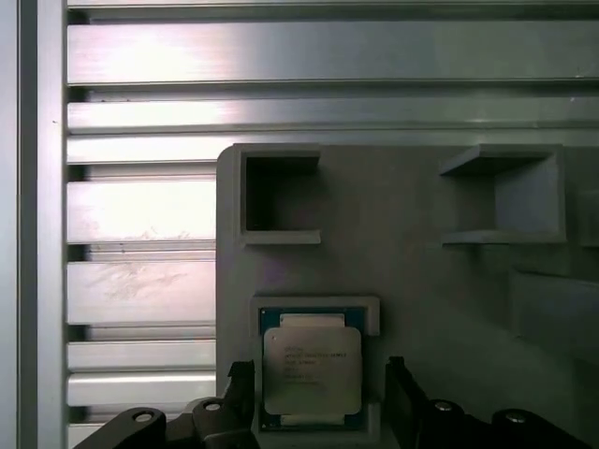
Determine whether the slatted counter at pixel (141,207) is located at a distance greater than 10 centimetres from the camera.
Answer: yep
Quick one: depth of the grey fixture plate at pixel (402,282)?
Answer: 17.8 centimetres
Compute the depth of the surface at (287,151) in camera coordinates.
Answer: 14.1 centimetres
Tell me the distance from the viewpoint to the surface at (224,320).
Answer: 17.6 centimetres
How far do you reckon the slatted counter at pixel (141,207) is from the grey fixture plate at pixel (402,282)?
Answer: 13.3 centimetres
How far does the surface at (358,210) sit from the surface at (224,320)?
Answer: 8.3 centimetres
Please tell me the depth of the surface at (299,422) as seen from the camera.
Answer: 16.5 centimetres
